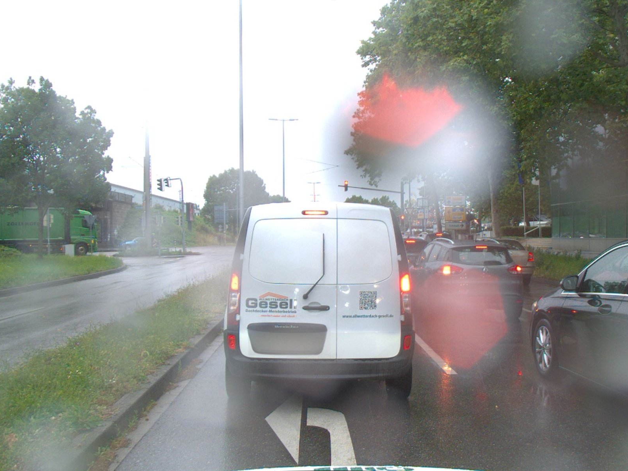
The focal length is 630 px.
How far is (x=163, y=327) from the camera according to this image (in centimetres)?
816

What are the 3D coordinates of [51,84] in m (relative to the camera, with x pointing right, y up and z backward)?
(-12.91, 7.06, -31.51)

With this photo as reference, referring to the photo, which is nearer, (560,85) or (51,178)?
(560,85)

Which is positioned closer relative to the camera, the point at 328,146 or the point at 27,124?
the point at 328,146

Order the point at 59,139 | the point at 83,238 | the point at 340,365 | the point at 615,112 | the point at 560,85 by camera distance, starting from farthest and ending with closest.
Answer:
the point at 83,238, the point at 59,139, the point at 560,85, the point at 615,112, the point at 340,365

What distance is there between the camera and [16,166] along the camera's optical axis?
30294mm

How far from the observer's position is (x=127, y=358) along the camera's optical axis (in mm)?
6118

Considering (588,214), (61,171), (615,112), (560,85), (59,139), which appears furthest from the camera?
(588,214)

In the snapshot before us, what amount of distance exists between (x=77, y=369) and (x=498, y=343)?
7.57 metres

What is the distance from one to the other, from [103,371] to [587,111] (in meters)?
15.8

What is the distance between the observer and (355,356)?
17.8 ft

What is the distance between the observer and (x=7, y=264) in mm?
28865

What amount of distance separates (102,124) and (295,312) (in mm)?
30599

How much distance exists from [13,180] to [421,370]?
33.7 meters

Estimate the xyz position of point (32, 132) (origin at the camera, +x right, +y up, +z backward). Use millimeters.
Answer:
(-13711, 4766, -31240)

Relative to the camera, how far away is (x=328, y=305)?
5.45 metres

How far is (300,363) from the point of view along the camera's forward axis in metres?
5.39

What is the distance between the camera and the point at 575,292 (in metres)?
6.36

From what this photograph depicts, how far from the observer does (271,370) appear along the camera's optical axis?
5.38 meters

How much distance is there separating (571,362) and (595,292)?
2.57 feet

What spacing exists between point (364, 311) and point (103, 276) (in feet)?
82.3

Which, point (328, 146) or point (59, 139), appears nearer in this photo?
point (328, 146)

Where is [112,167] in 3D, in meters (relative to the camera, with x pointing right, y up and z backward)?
(-10.13, 3.26, -32.05)
